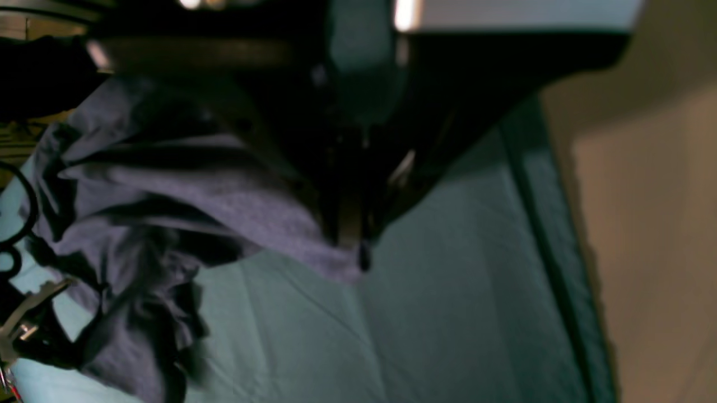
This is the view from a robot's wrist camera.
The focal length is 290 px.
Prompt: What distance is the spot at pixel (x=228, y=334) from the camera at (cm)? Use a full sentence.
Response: The spot at pixel (x=228, y=334) lies at roughly 35.4 cm from the camera.

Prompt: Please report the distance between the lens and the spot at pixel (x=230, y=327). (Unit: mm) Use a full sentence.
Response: The estimated depth of the spot at pixel (x=230, y=327) from the camera is 352 mm.

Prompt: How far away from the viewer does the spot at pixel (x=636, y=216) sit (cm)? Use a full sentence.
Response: The spot at pixel (x=636, y=216) has a depth from the camera of 18.3 cm.

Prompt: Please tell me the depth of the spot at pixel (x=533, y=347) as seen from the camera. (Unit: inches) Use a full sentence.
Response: The estimated depth of the spot at pixel (x=533, y=347) from the camera is 8.5 in.

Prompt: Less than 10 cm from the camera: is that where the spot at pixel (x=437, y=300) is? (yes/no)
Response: No

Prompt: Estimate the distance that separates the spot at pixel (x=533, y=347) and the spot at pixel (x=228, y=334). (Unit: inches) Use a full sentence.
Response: distance from the spot at pixel (x=533, y=347) to the spot at pixel (x=228, y=334) is roughly 12.5 in

